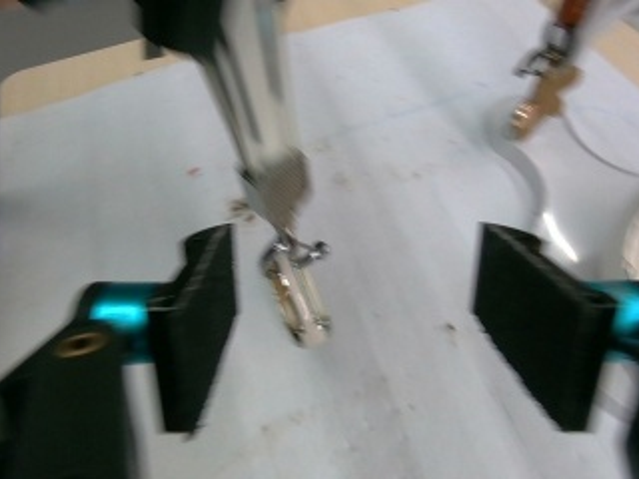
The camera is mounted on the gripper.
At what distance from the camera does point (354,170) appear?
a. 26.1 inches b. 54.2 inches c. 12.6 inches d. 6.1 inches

c.

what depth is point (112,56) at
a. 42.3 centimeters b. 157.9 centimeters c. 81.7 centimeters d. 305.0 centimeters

a.

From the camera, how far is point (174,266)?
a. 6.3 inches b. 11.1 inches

b.

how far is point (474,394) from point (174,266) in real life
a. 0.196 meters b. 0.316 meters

a.

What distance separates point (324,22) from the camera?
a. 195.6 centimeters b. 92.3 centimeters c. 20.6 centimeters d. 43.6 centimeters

d.

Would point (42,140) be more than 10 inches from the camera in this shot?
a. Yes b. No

a.

